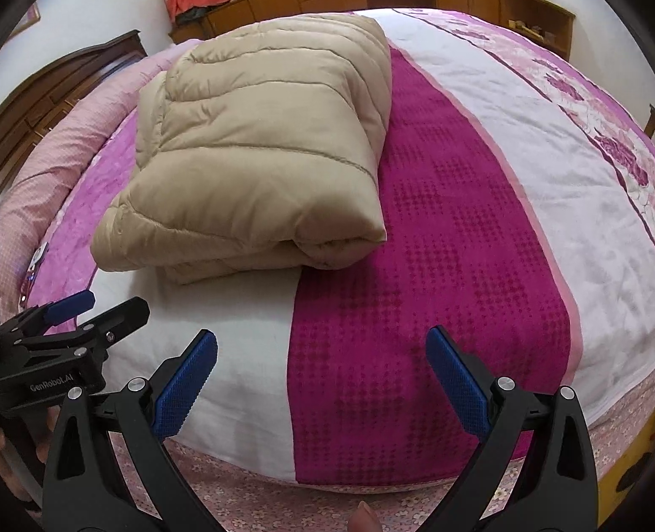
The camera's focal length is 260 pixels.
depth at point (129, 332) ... 10.4 centimeters
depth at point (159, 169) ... 12.0 centimeters
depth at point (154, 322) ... 17.5 centimeters
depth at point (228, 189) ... 10.4 centimeters
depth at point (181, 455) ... 12.6 centimeters
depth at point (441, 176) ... 19.3 centimeters
